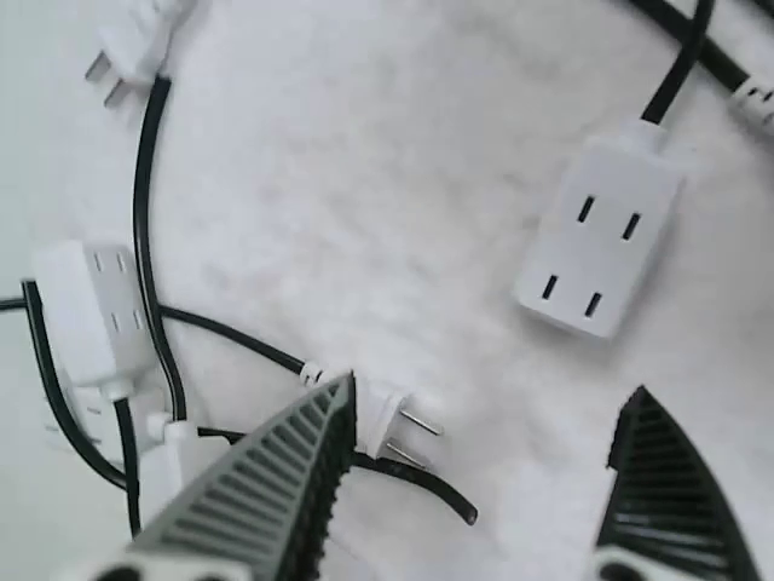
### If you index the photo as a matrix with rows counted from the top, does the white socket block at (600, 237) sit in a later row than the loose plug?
No

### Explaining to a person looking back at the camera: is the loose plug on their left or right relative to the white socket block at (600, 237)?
Right

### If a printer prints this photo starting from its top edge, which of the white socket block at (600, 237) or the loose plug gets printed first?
The white socket block

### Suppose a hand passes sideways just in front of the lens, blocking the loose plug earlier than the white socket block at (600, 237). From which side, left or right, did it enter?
Left

